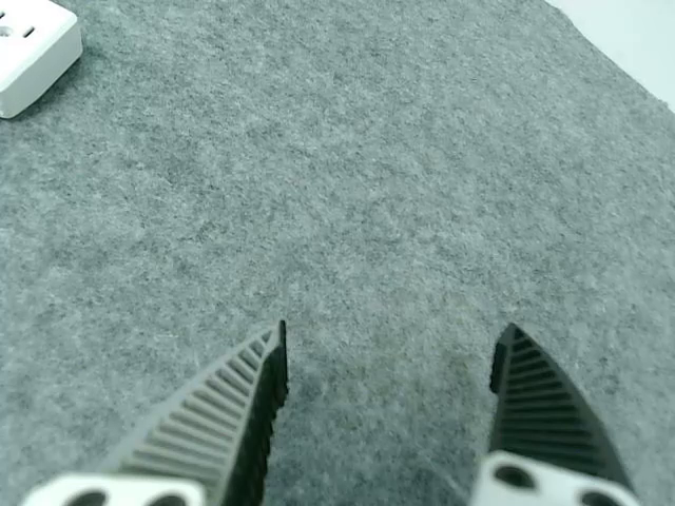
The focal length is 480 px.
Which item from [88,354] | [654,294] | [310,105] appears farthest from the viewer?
[654,294]

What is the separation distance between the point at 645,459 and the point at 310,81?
248mm

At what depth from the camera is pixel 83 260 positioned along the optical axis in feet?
0.571

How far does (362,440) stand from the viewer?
0.179 metres

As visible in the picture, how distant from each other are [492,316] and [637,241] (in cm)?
13.5

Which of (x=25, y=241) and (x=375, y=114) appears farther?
(x=375, y=114)

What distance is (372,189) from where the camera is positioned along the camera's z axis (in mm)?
236

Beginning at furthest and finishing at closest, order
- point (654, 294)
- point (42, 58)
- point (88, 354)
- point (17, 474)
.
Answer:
1. point (654, 294)
2. point (42, 58)
3. point (88, 354)
4. point (17, 474)

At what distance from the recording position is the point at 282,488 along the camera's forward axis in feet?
0.532

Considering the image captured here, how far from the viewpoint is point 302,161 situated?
229 mm

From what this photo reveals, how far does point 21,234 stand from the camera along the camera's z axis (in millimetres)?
171

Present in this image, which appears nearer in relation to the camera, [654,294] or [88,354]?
[88,354]

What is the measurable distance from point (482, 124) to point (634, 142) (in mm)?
139

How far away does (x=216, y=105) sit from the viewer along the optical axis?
226mm

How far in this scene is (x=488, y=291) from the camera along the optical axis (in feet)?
0.763

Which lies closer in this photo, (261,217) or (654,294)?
(261,217)

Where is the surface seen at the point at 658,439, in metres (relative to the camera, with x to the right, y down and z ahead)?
(0.156, 0.089, 0.229)

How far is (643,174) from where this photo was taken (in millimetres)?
331

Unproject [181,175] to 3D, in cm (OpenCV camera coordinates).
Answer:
(-6.6, -3.4, 20.4)

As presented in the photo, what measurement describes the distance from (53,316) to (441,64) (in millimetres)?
257

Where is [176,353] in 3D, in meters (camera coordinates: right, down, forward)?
(-0.057, 0.036, 0.171)

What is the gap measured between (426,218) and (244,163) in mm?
93

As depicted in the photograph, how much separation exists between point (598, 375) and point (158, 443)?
0.219 m
